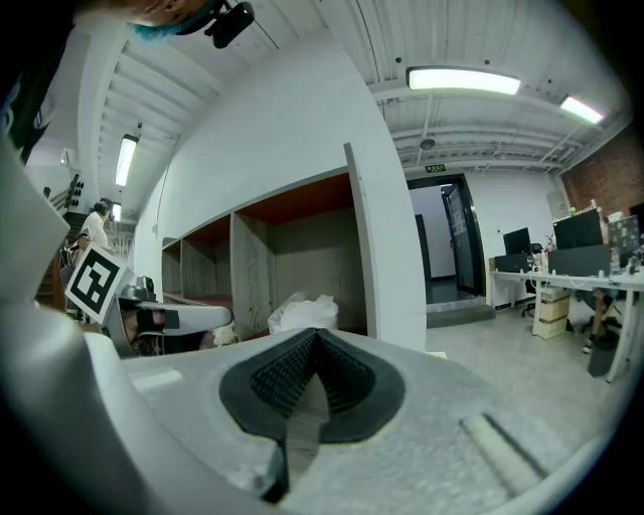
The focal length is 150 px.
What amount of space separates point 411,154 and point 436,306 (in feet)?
8.424

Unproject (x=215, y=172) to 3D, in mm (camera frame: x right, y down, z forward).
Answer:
(-481, -377, 558)

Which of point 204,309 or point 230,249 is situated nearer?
point 204,309

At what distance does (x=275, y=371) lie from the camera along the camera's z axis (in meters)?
0.060

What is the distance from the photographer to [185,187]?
71.1 centimetres

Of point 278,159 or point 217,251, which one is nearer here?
point 278,159

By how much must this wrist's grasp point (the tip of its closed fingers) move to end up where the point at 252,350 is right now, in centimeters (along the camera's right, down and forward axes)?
(-3.0, -0.3, -3.8)

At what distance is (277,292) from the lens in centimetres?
38.8

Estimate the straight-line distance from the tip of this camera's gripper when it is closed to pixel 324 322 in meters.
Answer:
0.156

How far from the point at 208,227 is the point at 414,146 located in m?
2.636

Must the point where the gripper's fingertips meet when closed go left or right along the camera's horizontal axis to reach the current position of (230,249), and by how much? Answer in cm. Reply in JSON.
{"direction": "left", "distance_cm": 17.6}

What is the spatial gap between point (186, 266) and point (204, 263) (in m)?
0.069

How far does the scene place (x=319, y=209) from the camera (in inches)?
12.83

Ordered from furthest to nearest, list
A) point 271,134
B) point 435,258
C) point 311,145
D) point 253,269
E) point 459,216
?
point 435,258 → point 459,216 → point 271,134 → point 311,145 → point 253,269

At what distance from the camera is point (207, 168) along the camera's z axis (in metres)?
0.602

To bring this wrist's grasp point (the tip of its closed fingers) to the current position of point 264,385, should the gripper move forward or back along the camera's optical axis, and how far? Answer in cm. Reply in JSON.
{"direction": "back", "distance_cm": 5.3}

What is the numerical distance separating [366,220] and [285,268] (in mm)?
258

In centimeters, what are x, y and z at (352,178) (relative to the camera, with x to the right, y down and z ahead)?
(4.2, -10.5, 19.2)

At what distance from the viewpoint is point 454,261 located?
2.797 m

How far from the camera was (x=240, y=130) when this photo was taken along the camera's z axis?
1.704ft

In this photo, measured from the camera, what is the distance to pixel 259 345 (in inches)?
2.92

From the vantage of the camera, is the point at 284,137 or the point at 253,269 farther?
the point at 284,137

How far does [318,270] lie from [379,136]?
1.187 ft

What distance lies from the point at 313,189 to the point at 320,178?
1.14 inches

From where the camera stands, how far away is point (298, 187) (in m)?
0.225

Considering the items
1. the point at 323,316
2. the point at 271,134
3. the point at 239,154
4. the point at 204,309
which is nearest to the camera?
the point at 204,309

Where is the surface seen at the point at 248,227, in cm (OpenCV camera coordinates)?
(-16.5, -6.2, 31.8)
